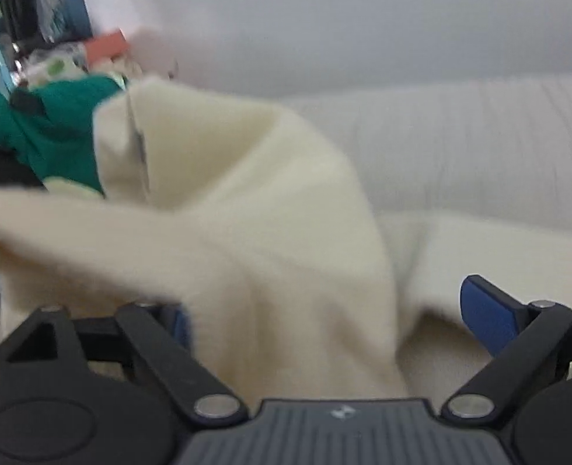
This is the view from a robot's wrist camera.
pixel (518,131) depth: 49.5 centimeters
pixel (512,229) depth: 33.3 centimeters
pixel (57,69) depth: 155.4 centimeters
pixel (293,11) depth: 164.2 centimeters
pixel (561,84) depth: 57.5 centimeters
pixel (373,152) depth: 55.8 centimeters
